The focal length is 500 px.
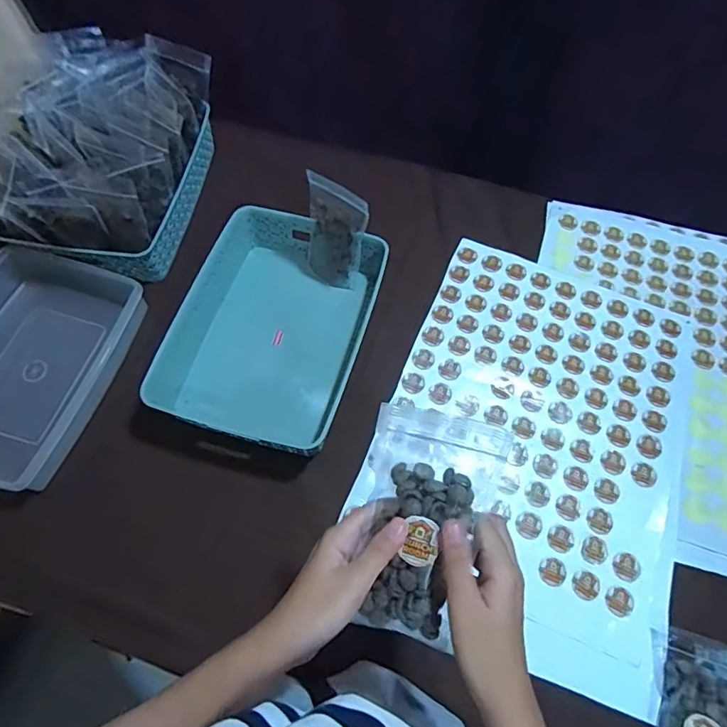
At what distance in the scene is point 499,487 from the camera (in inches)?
24.68

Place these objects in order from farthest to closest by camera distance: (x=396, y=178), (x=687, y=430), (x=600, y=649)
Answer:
1. (x=396, y=178)
2. (x=687, y=430)
3. (x=600, y=649)

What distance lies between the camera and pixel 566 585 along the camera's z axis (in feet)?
1.899

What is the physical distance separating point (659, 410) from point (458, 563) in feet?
1.553

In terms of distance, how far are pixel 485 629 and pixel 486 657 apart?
1.6cm

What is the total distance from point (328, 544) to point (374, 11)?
30.00 inches

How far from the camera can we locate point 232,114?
2.664ft

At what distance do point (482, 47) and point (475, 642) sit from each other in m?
0.783

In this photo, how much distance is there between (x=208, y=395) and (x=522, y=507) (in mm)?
419

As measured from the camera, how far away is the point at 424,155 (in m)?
0.847

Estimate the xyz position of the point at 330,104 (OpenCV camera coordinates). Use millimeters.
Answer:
(-54, -431, 826)

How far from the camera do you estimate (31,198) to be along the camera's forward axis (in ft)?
2.023

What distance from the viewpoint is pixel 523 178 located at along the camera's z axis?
827 millimetres

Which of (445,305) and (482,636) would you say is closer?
(482,636)

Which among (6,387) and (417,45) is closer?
(6,387)

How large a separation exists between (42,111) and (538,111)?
0.710 metres

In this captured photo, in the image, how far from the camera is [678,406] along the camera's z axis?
0.667 meters

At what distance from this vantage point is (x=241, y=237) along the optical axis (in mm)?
732

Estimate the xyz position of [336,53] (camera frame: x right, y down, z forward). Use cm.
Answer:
(-4.2, -48.7, 78.0)

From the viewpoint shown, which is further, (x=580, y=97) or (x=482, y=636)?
(x=580, y=97)

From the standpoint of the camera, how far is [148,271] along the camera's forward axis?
71.4 centimetres

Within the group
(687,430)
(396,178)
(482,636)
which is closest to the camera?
(482,636)

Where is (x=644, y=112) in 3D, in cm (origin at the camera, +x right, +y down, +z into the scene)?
(41.0, -36.5, 71.9)
